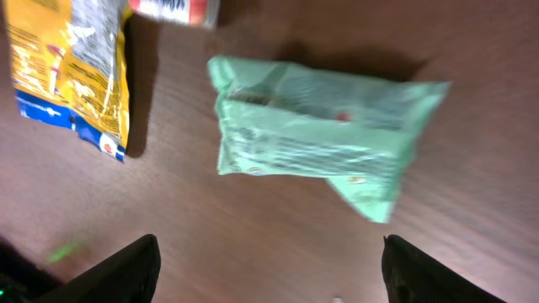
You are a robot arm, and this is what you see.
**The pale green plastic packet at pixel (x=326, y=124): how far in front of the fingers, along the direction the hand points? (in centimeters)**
The pale green plastic packet at pixel (x=326, y=124): 6.1 centimeters.

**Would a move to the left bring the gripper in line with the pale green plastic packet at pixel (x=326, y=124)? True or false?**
False.

